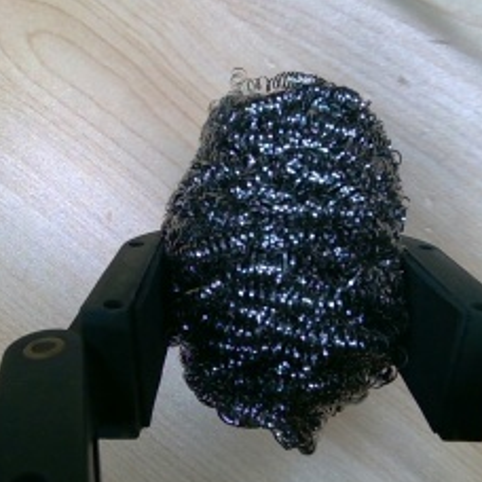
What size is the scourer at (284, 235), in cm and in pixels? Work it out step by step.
True size ≈ 6.3 cm
Edges: (284, 75), (284, 447)
Size in the image = 447 - 75 = 372 px
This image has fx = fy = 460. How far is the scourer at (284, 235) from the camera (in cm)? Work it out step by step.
Depth = focal length · true size / size in the image = 460 · 6.3 / 372 = 7.8 cm
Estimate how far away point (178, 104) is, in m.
0.15
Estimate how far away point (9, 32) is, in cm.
15.4
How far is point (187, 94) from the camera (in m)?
0.15
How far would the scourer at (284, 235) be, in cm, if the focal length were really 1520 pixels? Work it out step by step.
Depth = focal length · true size / size in the image = 1520 · 6.3 / 372 = 25.7 cm
